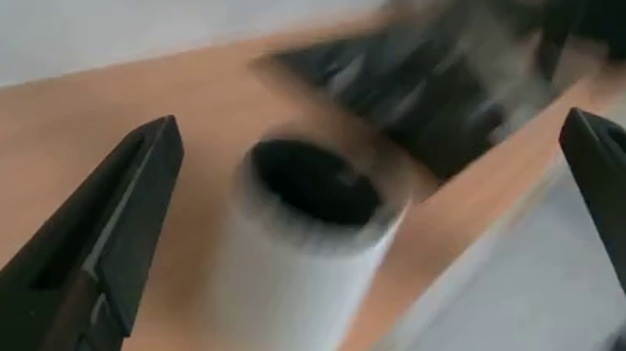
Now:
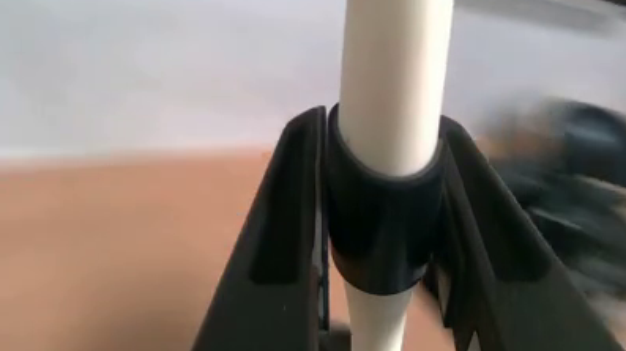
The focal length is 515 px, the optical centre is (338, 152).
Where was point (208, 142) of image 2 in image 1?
[120, 46]
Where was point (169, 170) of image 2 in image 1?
[92, 76]
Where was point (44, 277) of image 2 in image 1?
[16, 178]
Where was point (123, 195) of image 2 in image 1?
[58, 103]
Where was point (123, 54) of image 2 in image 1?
out of view
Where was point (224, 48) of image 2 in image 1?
out of view
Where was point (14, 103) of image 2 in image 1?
out of view
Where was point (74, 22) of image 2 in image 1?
out of view
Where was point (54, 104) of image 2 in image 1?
out of view
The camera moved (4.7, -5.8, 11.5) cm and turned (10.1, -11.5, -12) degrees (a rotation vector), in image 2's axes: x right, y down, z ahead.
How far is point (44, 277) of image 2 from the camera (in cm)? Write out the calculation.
Same point in image 1: (16, 178)
Lens distortion: small
With the camera's turn undone = (16, 178) rotated by (-10.1, 11.5, 12) degrees = (134, 211)
Parallax in x = 134 - 44 = 90 px
Pixels from centre = 134 - 338 = -204 px
Depth = (focal length × move right - pixels from centre × move ahead) / parallax = (515 × 4.7 - (-204) × 11.5) / 90 = (2420.5 - (-2346)) / 90 = 4766.5 / 90 = 53.0 cm
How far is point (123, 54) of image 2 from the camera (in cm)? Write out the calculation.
Same point in image 1: out of view, so can't triangulate
Depth ≈ 63.7 cm
